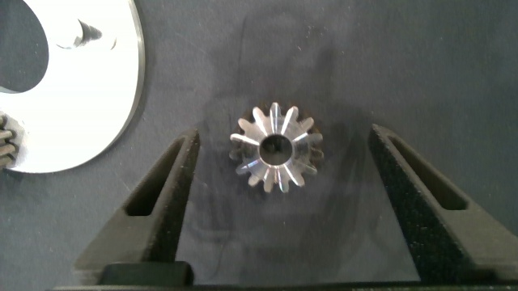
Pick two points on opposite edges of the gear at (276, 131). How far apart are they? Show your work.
True size ≈ 3.5 cm
Endpoints: (276, 103), (276, 183)
Size in pixels = 183 − 103 = 80 px
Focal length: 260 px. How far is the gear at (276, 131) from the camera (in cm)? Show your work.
Distance from the camera = focal length × true size ÷ size in pixels = 260 × 3.5 ÷ 80 = 11.4 cm
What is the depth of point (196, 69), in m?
0.14
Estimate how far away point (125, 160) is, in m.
0.15
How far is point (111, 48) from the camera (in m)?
0.13
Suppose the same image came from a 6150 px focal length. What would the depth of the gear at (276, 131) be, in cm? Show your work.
Distance from the camera = focal length × true size ÷ size in pixels = 6150 × 3.5 ÷ 80 = 269.1 cm
